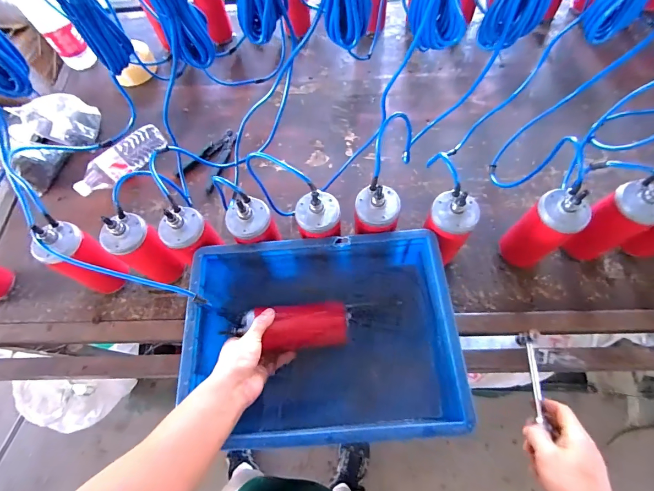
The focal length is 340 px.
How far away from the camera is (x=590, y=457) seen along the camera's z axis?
0.387m

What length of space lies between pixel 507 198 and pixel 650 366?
1.244 feet

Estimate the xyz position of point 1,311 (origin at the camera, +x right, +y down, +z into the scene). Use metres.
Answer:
(-0.661, 0.135, 0.685)

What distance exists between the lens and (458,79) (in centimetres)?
87.3

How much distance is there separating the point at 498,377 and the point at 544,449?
68.8 centimetres

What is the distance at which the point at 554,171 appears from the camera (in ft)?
2.467

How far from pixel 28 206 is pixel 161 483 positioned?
0.467 metres

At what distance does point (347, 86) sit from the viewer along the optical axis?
0.895 m

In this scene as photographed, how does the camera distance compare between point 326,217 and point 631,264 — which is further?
point 631,264

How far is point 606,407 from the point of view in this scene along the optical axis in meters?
1.199

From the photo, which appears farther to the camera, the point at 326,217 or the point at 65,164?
the point at 65,164

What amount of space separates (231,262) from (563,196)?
1.796 ft

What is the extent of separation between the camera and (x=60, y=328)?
66.7 centimetres

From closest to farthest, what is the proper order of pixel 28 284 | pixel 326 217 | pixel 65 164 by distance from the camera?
pixel 326 217 → pixel 28 284 → pixel 65 164

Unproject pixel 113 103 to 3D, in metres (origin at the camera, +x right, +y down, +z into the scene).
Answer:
(-0.552, -0.367, 0.871)

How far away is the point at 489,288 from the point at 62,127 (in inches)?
42.78

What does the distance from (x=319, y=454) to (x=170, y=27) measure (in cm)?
131.6

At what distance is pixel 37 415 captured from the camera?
3.605ft

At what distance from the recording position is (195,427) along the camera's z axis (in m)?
0.396

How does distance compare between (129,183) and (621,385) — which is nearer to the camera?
(129,183)

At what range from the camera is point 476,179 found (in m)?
0.766

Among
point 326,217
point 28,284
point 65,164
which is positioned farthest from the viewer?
point 65,164

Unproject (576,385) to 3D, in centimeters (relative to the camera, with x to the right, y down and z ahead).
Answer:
(92.0, 51.5, 124.6)
